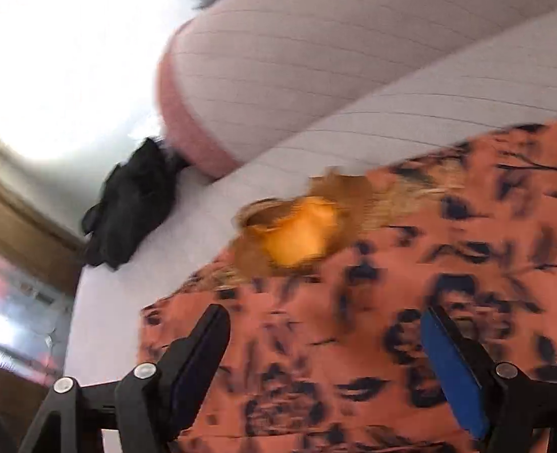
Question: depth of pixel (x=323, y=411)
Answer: I'd estimate 173 mm.

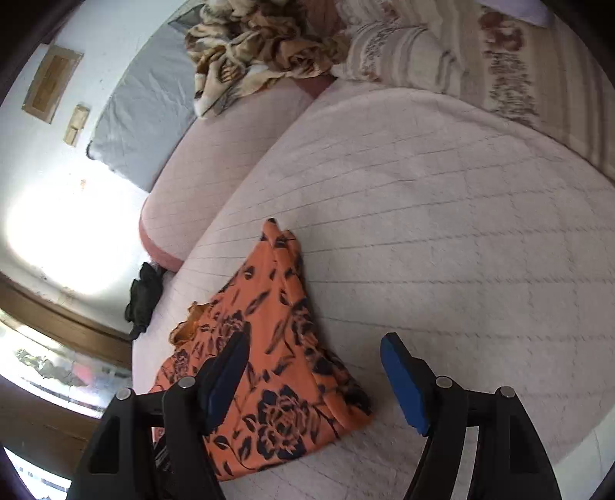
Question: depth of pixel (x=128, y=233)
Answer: I'd estimate 836 mm.

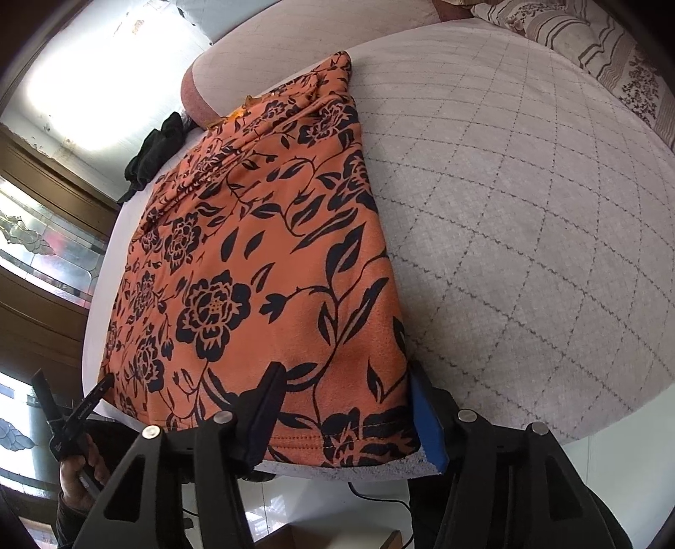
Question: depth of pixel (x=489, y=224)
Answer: I'd estimate 125 mm.

